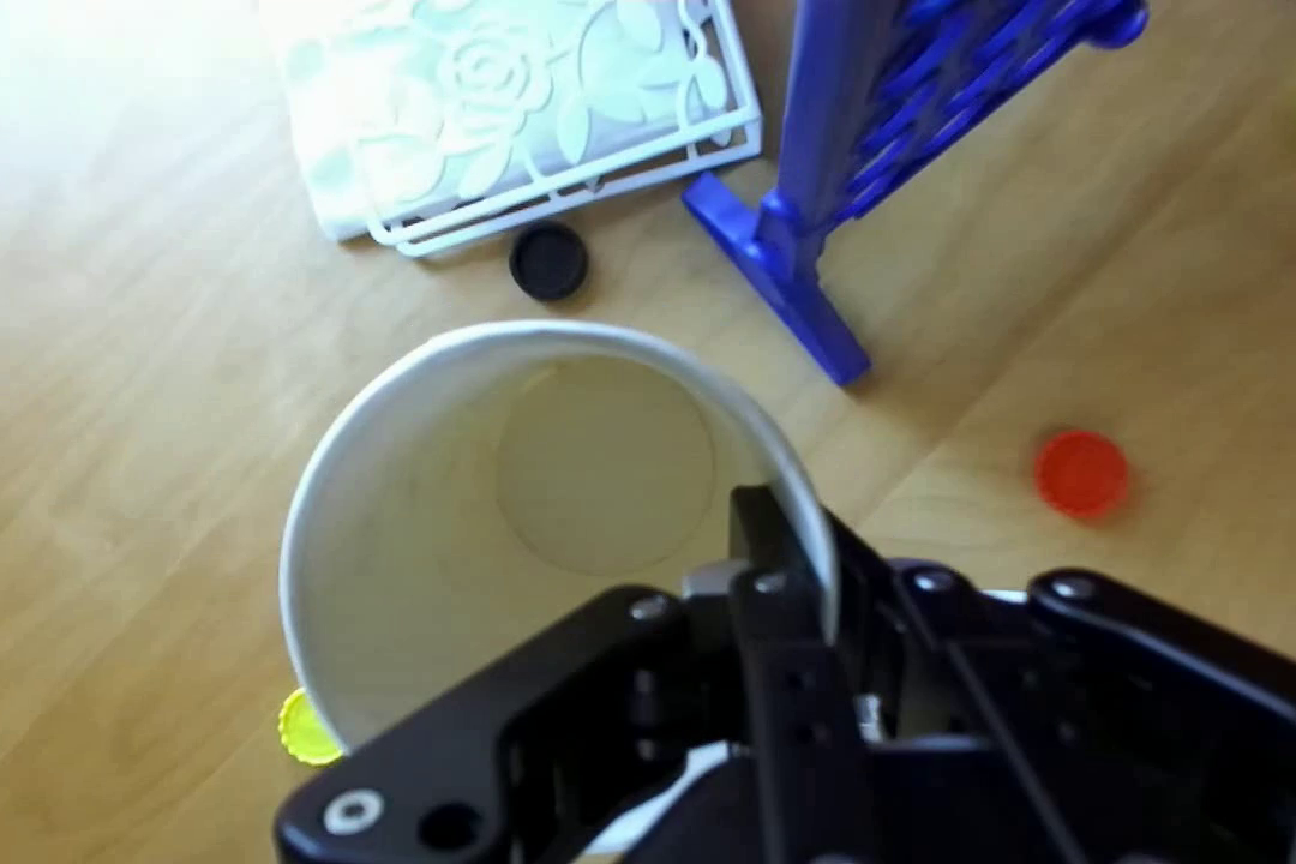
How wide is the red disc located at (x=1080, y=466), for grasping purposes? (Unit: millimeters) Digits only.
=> 33
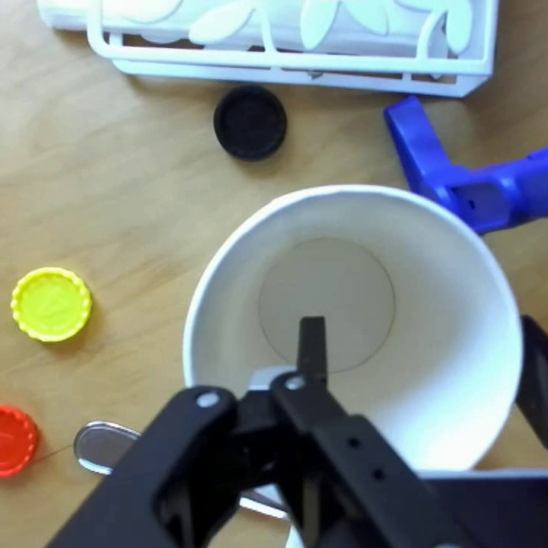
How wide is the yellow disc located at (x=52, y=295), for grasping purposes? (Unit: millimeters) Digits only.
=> 33
